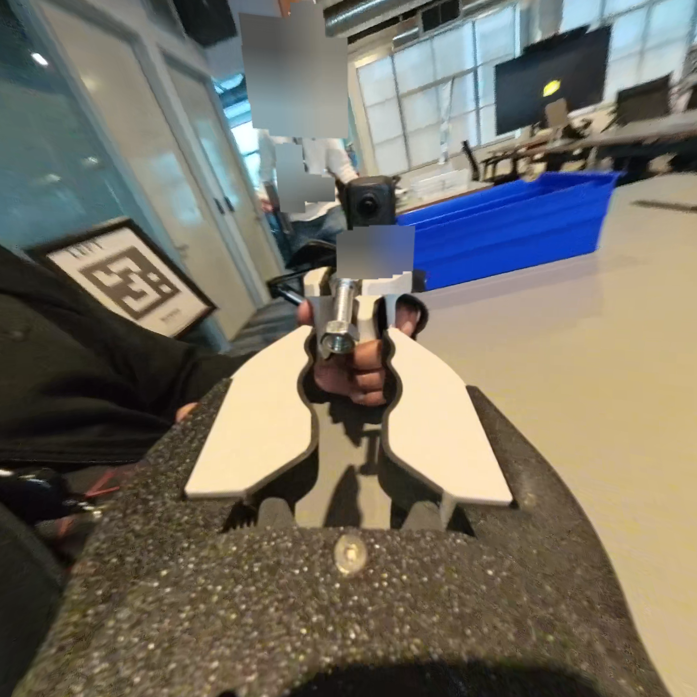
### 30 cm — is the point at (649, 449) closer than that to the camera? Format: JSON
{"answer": true}

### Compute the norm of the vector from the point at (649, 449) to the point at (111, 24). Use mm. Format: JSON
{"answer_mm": 3645}

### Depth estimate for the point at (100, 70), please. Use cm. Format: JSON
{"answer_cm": 199.5}

